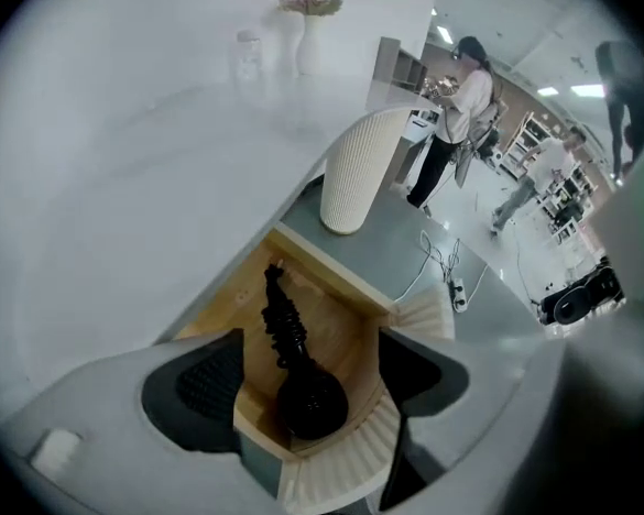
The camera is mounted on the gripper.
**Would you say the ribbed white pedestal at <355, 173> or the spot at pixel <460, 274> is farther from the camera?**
the spot at pixel <460, 274>

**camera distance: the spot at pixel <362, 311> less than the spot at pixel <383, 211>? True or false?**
true

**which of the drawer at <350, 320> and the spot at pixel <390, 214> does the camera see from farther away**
the spot at pixel <390, 214>

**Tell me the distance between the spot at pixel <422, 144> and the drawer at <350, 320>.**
192.6 cm

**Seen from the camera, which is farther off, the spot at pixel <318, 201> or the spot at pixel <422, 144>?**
the spot at pixel <422, 144>

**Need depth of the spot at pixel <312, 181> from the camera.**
112.7 cm

